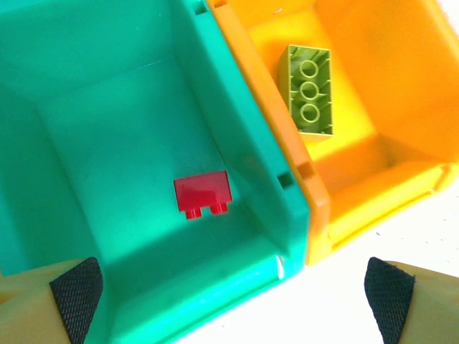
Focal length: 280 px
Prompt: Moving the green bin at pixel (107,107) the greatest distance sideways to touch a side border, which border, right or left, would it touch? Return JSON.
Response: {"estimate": "right"}

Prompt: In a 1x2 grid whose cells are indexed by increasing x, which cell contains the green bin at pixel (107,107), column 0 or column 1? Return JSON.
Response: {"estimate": "column 0"}

